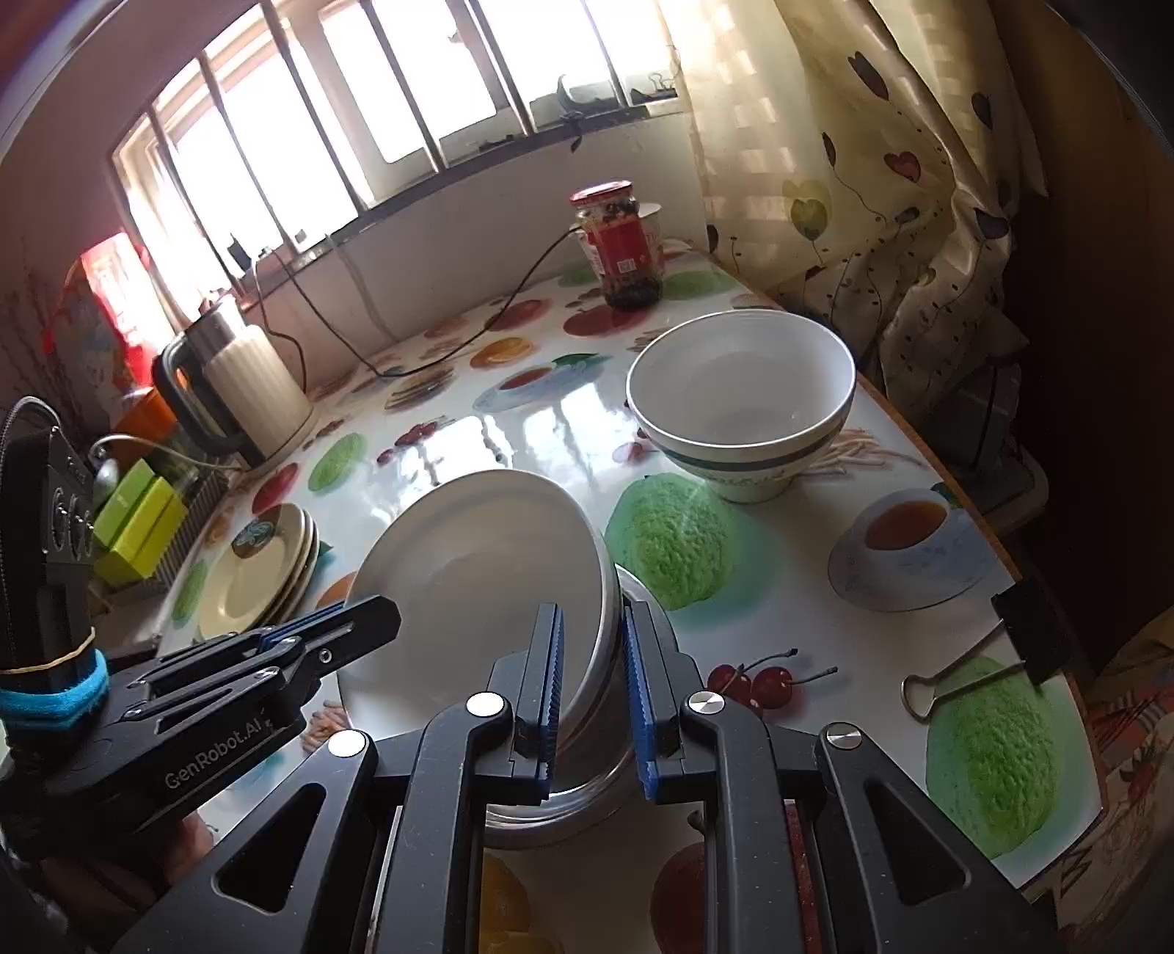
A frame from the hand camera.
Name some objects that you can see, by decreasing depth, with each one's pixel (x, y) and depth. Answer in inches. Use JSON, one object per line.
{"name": "electric kettle", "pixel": [222, 379], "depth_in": 16.6}
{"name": "glass jar", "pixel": [615, 242], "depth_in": 15.7}
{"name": "beige plate", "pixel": [246, 579], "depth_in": 12.4}
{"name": "stainless steel bowl", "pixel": [594, 774], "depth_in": 5.0}

